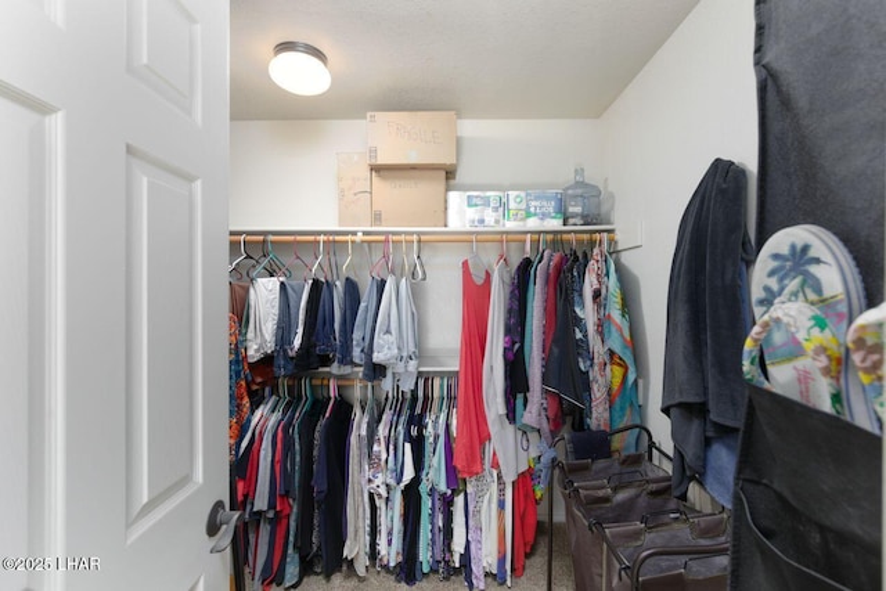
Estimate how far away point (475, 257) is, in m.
1.76
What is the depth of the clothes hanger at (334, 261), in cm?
197.2
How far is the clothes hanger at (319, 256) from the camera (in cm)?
189.1
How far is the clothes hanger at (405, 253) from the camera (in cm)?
190.9
